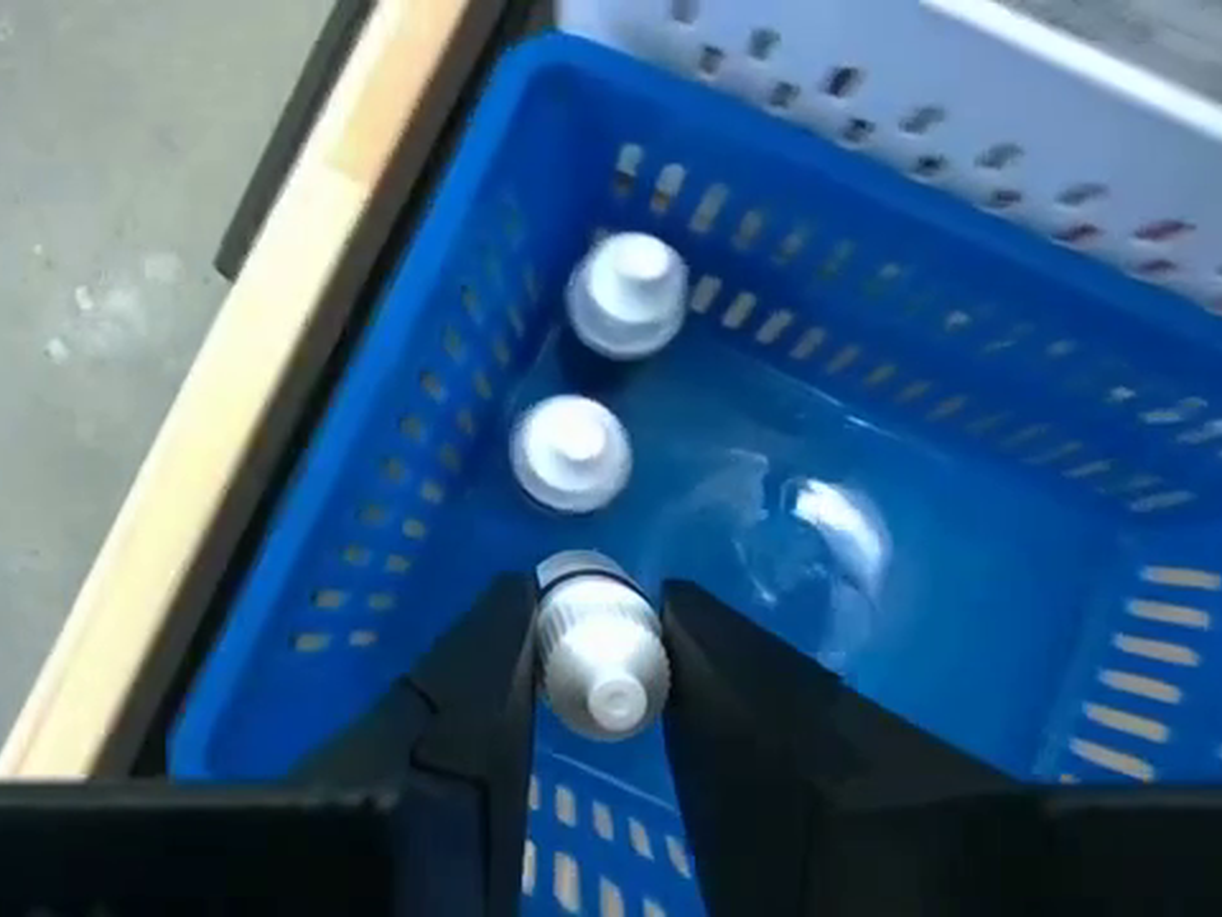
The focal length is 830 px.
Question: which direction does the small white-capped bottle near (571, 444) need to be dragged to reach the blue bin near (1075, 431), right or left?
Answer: right

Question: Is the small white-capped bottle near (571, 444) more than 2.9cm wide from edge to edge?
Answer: no

